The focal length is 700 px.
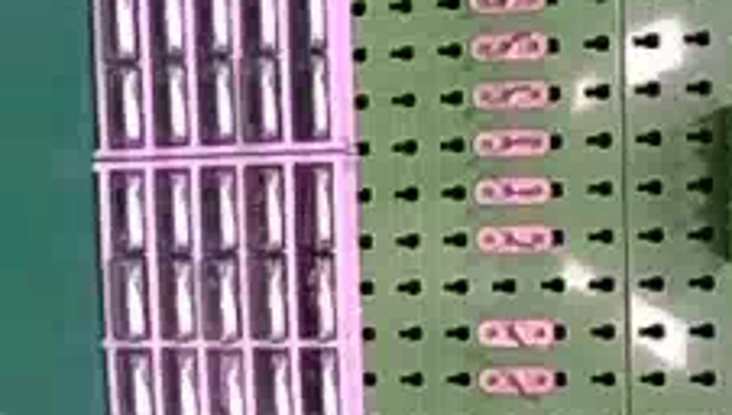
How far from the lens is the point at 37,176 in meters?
0.527

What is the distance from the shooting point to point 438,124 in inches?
29.49

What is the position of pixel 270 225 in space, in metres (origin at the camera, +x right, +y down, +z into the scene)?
(-0.084, 0.015, 0.606)

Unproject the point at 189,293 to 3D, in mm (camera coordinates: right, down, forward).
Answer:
(-158, 76, 617)

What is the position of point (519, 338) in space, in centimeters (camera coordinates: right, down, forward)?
(16.2, 13.9, 75.4)

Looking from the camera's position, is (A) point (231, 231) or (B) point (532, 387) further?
(B) point (532, 387)

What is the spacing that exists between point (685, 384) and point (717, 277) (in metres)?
0.116

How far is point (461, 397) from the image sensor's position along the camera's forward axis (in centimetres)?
76.1

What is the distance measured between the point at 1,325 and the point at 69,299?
96 millimetres

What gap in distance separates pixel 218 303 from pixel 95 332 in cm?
11.3

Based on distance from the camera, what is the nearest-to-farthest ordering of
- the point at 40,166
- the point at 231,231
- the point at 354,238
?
the point at 40,166 < the point at 231,231 < the point at 354,238

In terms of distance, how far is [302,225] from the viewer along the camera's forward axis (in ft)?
2.010

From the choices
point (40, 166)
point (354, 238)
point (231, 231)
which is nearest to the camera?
point (40, 166)

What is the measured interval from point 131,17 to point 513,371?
1.713ft

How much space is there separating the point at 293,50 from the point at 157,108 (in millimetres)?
133

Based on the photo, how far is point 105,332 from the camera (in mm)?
626

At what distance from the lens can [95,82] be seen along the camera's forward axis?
0.620 meters

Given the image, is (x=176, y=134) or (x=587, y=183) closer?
(x=176, y=134)

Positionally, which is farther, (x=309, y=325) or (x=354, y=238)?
(x=354, y=238)

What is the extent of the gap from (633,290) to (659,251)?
0.048m

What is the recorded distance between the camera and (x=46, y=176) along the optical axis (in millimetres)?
541

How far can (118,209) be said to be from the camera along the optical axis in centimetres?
62.2

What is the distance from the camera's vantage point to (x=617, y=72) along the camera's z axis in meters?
0.734
